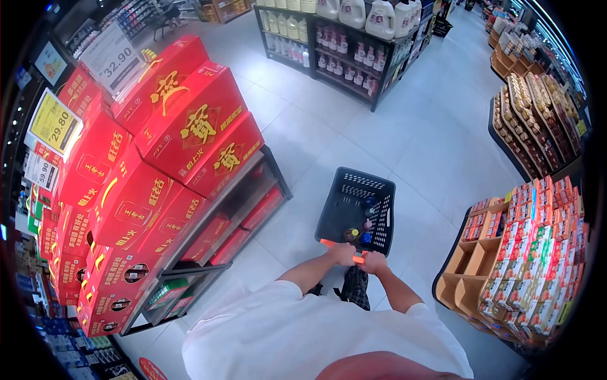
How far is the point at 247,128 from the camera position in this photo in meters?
0.677

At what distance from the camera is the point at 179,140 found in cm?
46.6

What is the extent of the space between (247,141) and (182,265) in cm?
77.2

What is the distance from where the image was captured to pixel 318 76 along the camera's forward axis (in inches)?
78.52

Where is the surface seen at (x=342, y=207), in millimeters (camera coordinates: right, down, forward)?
(339, 217, 1474)

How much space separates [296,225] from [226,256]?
579 mm

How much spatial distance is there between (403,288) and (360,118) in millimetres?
1718

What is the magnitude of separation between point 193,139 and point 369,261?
2.307 ft

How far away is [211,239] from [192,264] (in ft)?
0.785

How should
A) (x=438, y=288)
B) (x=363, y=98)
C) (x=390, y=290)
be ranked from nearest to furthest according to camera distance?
(x=390, y=290)
(x=438, y=288)
(x=363, y=98)

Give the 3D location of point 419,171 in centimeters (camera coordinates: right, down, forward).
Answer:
(118.1, -7.0, 164.5)

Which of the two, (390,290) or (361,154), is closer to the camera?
(390,290)

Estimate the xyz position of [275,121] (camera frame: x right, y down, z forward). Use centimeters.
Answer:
(-22.9, -58.8, 195.6)

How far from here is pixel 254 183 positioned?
940 millimetres

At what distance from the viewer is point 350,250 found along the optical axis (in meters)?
0.639

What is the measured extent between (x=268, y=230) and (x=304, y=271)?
1115mm

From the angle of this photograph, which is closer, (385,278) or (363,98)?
(385,278)

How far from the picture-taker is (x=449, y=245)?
1263 millimetres

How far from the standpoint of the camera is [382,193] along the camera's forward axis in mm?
1172

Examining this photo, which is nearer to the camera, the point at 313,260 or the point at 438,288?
the point at 313,260

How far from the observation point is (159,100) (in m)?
0.435

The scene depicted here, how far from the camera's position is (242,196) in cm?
94.0

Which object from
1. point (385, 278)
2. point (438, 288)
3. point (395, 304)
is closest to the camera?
point (395, 304)
